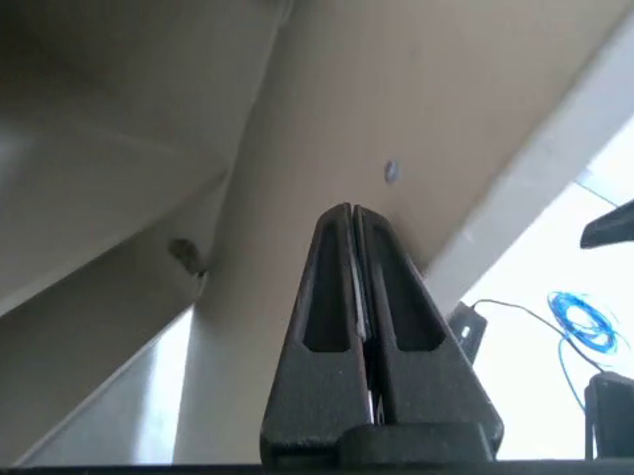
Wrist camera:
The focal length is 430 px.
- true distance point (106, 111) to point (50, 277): 262 millimetres.
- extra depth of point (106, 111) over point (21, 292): 203 millimetres.
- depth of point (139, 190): 428 millimetres.
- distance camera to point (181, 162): 486 millimetres.
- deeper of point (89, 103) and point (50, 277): Point (89, 103).
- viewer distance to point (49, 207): 371 millimetres.
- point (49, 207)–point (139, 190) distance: 82 millimetres.
